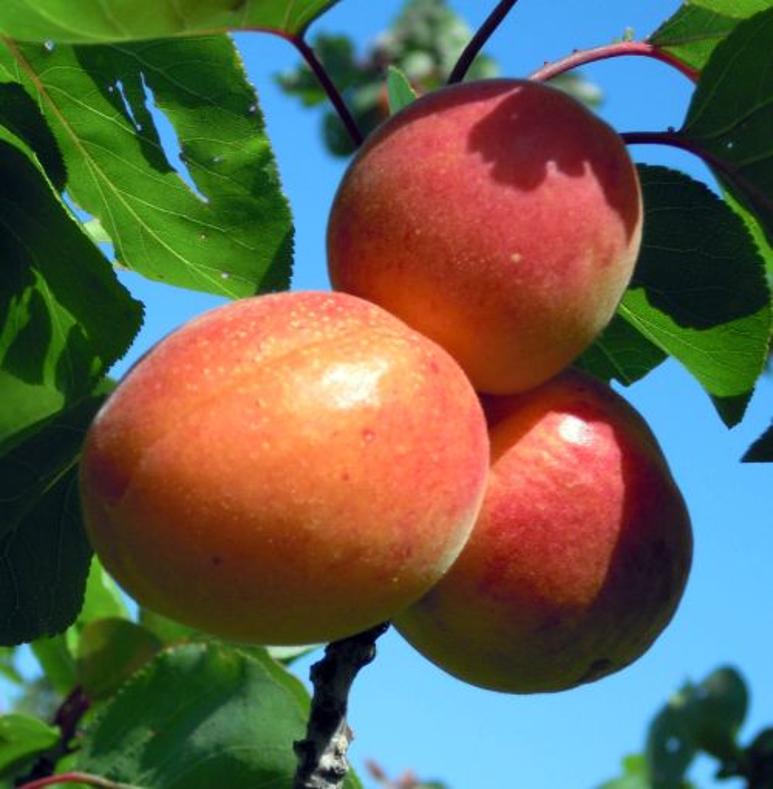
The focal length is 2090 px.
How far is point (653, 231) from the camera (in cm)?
32.7
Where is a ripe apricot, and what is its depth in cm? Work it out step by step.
Pixel: (285, 469)
Endpoints: (87, 512), (483, 426)
Span in the image = sqrt((483 - 87)**2 + (512 - 426)**2) = 405 px
Actual span ~ 4.9 cm
Depth = focal length * actual span / span in the image = 2090 * 4.9 / 405 = 25.3 cm
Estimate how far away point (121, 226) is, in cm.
33.1
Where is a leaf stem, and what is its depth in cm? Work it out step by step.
Pixel: (611, 53)
Endpoints: (529, 76), (696, 70)
Span in the image = sqrt((696 - 529)**2 + (76 - 70)**2) = 167 px
Actual span ~ 2.6 cm
Depth = focal length * actual span / span in the image = 2090 * 2.6 / 167 = 32.5 cm
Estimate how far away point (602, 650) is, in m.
0.29
